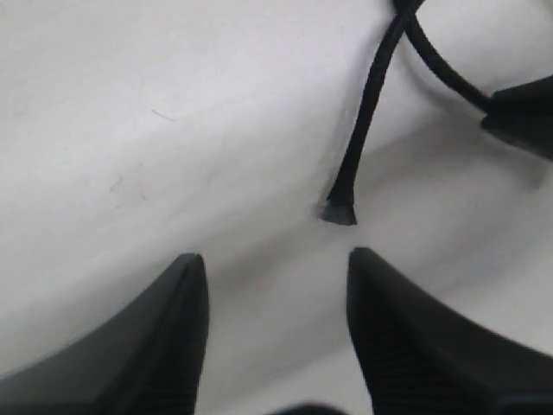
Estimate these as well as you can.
<question>camera distance: the surface at 85,16 less than the surface at 519,19? Yes or no?</question>
<answer>Yes.</answer>
<question>How far would I have to move to get from the surface at 132,54 to the surface at 519,19 in a straight line in meters?</question>
<answer>0.182</answer>
<question>I need the actual distance from the surface at 130,96 to the surface at 359,44, not the on-screen one. Use meters.</question>
<answer>0.105</answer>
